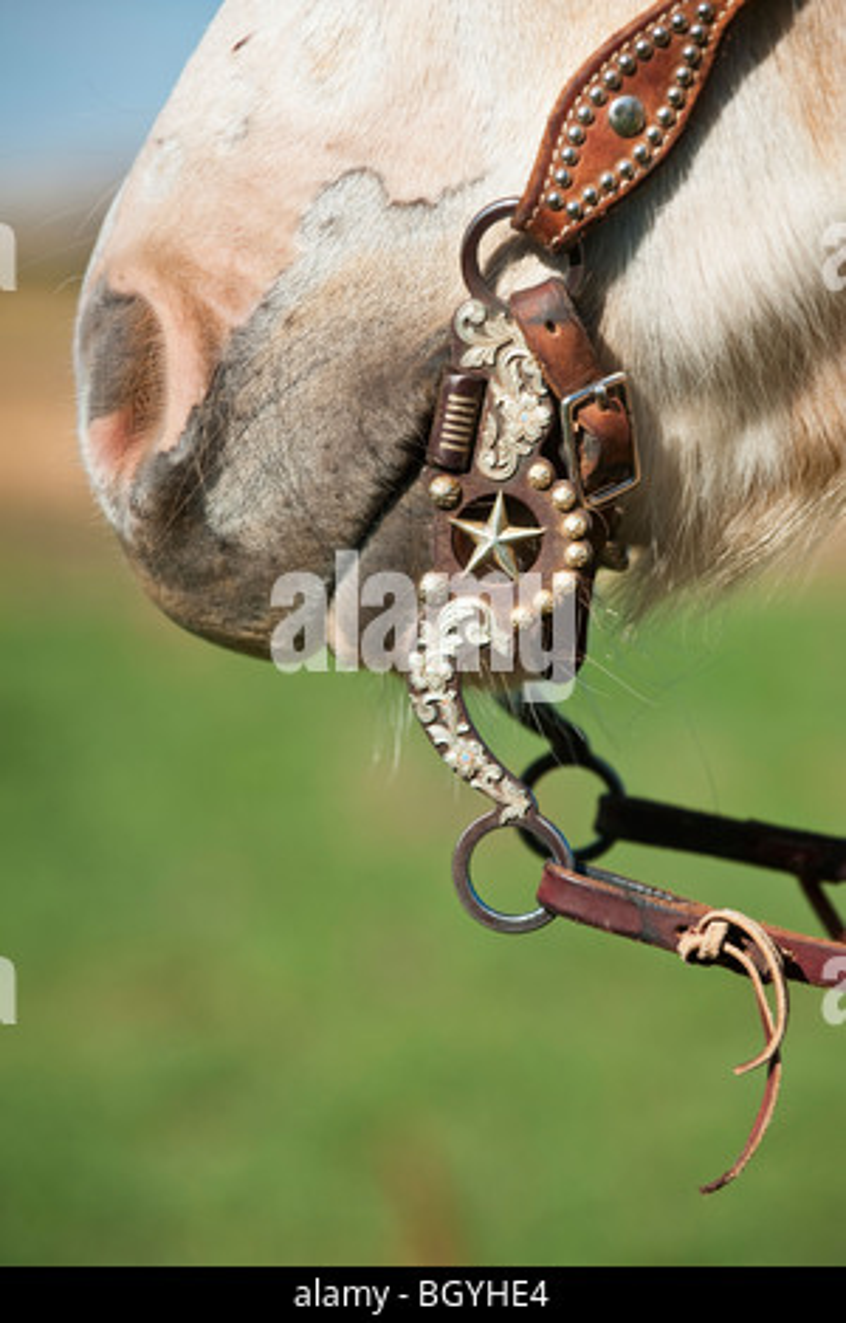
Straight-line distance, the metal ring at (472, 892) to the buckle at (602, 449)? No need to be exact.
0.12 meters
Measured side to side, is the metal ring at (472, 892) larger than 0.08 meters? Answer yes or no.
No
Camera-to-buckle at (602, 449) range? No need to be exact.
0.65 meters
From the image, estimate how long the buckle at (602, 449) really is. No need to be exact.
0.03 meters
